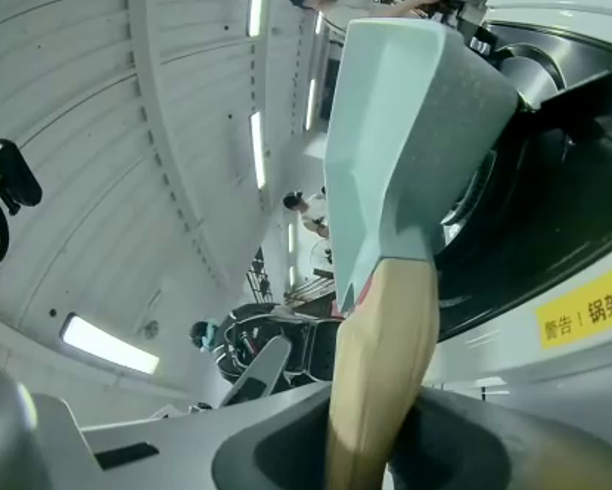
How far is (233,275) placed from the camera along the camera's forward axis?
4494mm

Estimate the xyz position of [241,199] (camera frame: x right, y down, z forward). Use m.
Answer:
(-1.237, -0.849, 4.311)

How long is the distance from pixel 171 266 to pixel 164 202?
0.832m

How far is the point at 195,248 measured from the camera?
10.864ft

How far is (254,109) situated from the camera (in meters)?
3.778

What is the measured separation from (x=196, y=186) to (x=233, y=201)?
3.465ft

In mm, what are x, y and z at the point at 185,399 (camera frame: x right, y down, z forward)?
(-2086, 2366, 3060)

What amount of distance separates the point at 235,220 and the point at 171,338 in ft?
7.468

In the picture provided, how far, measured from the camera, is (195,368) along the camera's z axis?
3499 mm

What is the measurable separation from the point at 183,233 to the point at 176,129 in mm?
1303

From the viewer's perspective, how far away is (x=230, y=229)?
419.4 centimetres

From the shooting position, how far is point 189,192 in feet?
8.546

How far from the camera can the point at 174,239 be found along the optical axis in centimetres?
284.5

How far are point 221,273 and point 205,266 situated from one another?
0.325 meters

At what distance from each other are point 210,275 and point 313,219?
234.5cm

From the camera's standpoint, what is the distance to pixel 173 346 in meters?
3.017

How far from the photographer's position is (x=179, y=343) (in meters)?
3.157

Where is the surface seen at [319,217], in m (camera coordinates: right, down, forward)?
(0.141, -0.303, 2.489)
